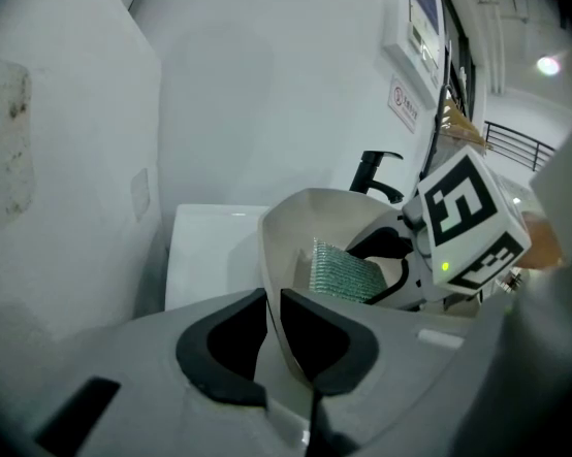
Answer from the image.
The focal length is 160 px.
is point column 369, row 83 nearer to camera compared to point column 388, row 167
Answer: yes
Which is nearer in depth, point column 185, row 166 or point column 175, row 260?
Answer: point column 175, row 260
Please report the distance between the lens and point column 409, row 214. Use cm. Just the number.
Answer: 12.7
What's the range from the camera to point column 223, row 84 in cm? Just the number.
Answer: 18.3
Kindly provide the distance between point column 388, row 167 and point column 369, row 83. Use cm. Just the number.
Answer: 29.9
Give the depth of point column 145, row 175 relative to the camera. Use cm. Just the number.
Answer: 15.2
